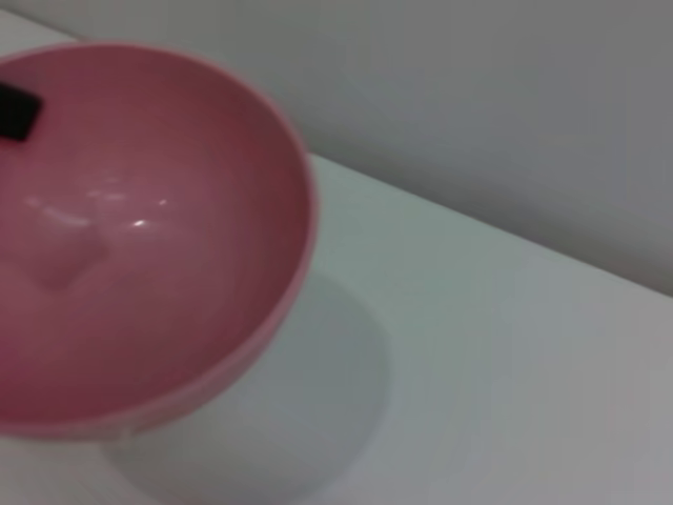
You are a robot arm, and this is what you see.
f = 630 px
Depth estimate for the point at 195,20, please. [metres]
Approximately 0.489 metres
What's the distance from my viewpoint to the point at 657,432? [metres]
Approximately 0.341 metres
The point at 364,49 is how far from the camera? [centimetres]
Approximately 43.0 centimetres
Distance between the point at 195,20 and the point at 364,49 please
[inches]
Approximately 5.7 inches
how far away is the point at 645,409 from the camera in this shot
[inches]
Approximately 13.8 inches
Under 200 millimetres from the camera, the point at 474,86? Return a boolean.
False
